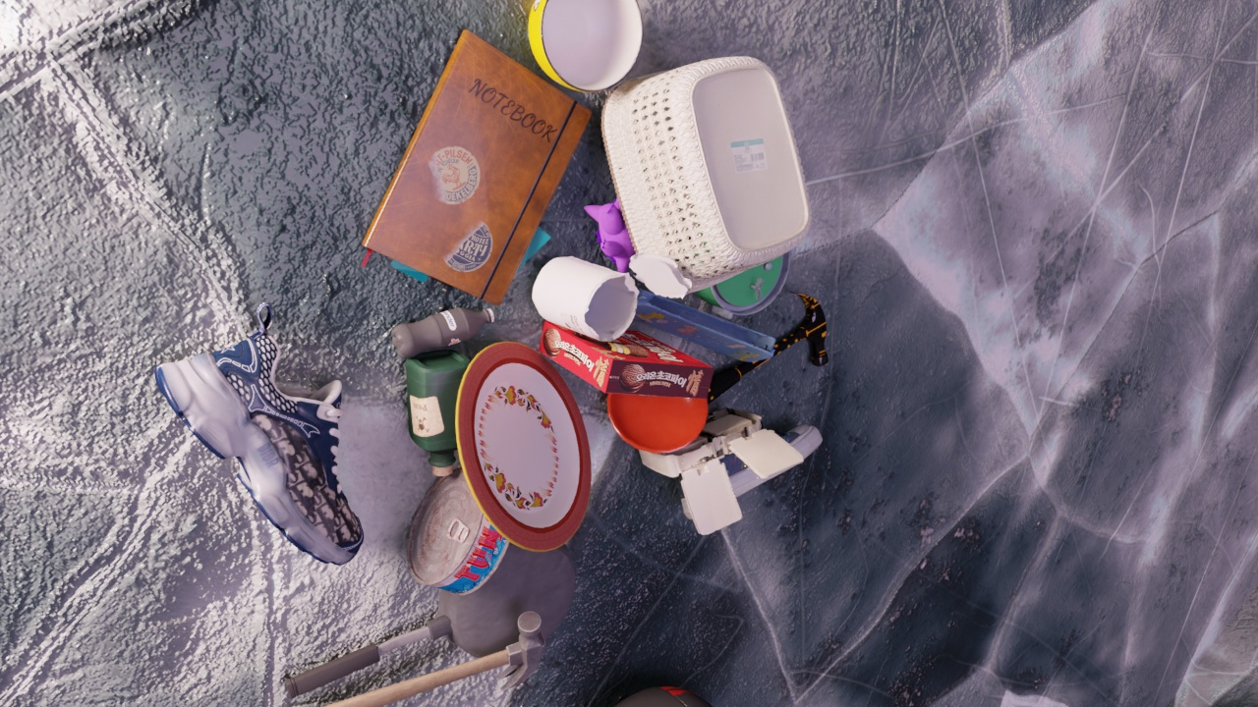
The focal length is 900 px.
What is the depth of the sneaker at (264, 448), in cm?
87.4
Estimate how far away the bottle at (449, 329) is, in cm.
94.6
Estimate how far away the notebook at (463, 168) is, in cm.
93.5
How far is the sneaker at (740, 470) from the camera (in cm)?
122.1
